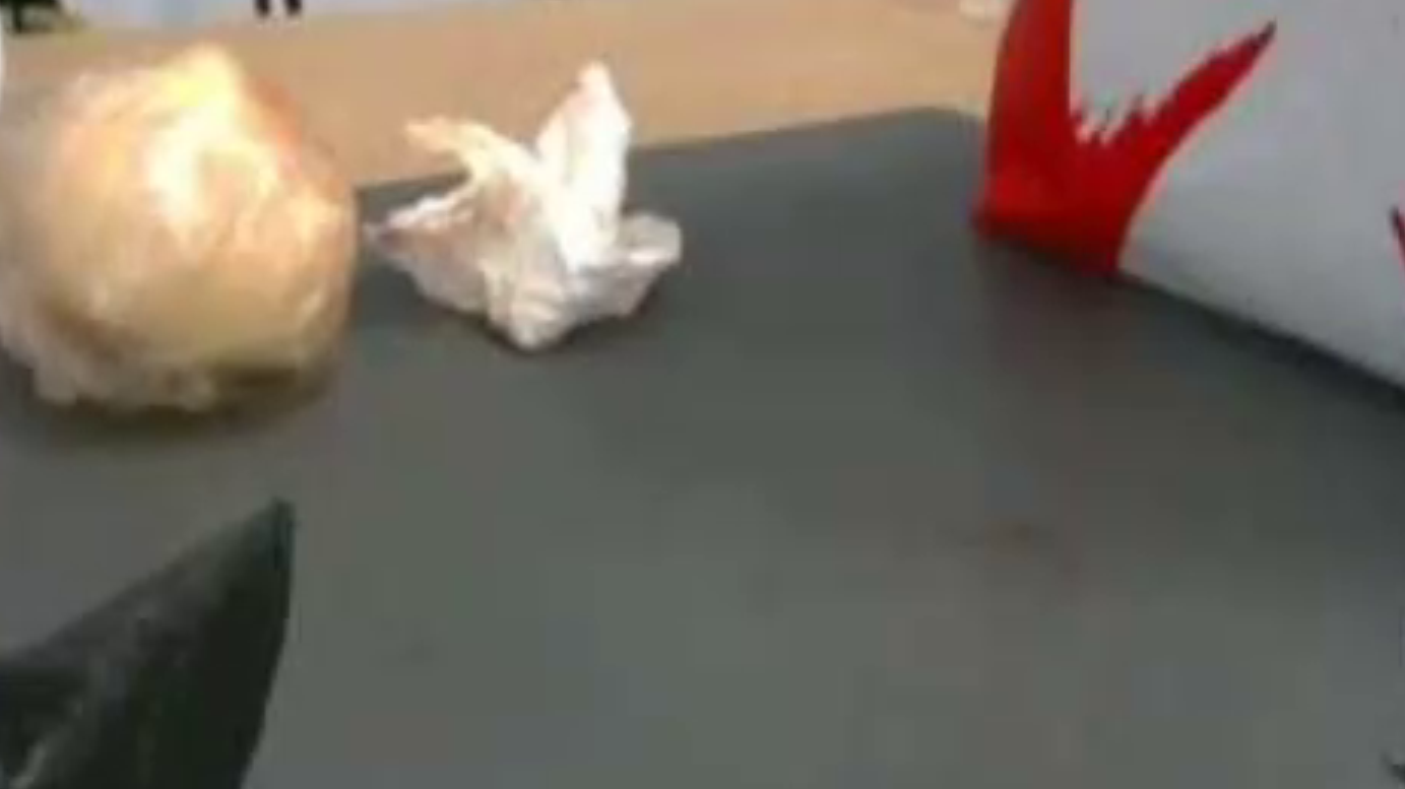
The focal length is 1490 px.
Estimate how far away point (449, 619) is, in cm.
29.9
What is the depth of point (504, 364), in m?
0.40
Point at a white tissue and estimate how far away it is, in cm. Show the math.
Pixel: (531, 248)
Edges: (401, 269), (623, 175)
Size in pixels = sqrt((623 - 401)**2 + (269 - 175)**2) = 241 px
True size ~ 6.8 cm
Distance from the camera = focal length * true size / size in pixels = 1490 * 6.8 / 241 = 42.0 cm
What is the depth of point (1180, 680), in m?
0.30
